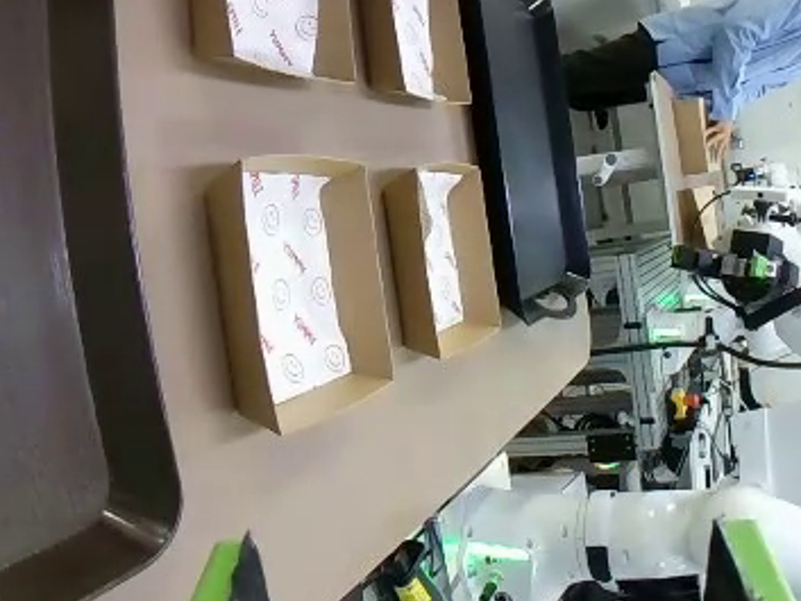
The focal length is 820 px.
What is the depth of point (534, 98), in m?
0.96
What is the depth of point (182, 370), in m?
0.39
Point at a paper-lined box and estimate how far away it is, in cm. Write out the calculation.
Pixel: (287, 295)
Edge pixels: (282, 157), (320, 418)
Apparent span = sqrt((320 - 282)**2 + (418 - 157)**2) = 264 px
Actual span ~ 15.5 cm
Distance = focal length * actual span / apparent span = 820 * 15.5 / 264 = 48.1 cm
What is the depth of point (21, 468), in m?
0.28
